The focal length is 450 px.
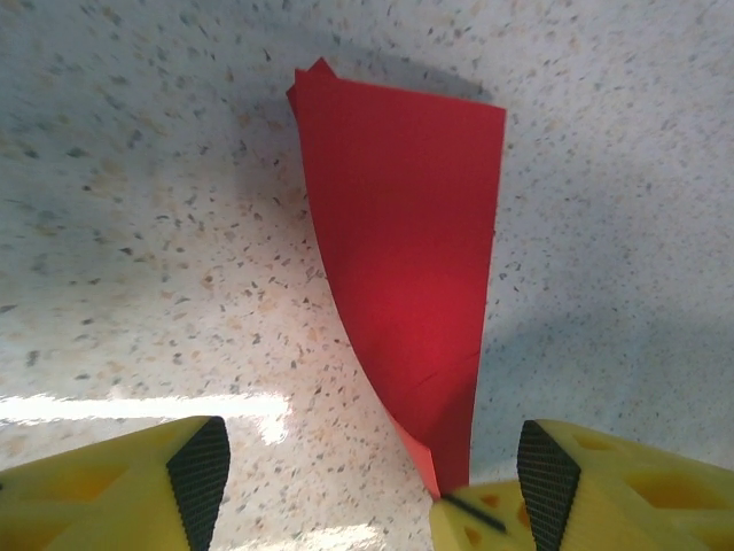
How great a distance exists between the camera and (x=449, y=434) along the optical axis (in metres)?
0.19

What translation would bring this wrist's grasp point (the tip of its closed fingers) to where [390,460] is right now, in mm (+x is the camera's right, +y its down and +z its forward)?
(9, 44, 95)

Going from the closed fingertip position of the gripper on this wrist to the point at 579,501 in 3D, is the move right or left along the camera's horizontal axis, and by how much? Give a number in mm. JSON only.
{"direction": "right", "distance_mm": 31}

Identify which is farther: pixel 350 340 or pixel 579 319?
pixel 579 319

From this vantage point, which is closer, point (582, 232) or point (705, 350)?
point (582, 232)

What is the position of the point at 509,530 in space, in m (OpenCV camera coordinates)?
(0.045, 0.081, 0.140)

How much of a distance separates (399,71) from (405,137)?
0.02 metres

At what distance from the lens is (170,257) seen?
125 mm

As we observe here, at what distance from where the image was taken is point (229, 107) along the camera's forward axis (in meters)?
0.12

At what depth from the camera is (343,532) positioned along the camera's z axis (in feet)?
0.61

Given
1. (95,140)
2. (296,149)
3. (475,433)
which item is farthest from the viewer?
(475,433)

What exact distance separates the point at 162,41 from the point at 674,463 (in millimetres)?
140

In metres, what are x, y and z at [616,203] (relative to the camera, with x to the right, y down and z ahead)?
(0.127, -0.036, 0.226)

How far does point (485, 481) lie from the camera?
0.745 feet

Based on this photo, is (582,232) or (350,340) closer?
(350,340)

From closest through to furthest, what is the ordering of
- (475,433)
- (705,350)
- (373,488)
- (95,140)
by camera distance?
(95,140) < (373,488) < (475,433) < (705,350)

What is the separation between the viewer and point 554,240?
8.20 inches

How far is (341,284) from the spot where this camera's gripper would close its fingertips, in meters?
0.07

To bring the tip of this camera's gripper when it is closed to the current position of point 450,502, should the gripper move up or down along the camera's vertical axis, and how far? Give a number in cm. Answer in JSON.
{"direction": "down", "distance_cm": 4.2}

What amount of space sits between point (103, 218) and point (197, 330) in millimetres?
41

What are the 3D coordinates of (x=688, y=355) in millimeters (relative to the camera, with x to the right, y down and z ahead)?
(228, 57, 313)

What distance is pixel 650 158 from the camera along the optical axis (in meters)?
0.23

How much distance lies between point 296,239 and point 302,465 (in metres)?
0.09

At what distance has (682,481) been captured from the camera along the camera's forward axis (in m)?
0.07

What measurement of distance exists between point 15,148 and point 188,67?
0.04m

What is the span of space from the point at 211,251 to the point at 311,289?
3.5 centimetres

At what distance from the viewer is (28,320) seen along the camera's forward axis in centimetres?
11.2
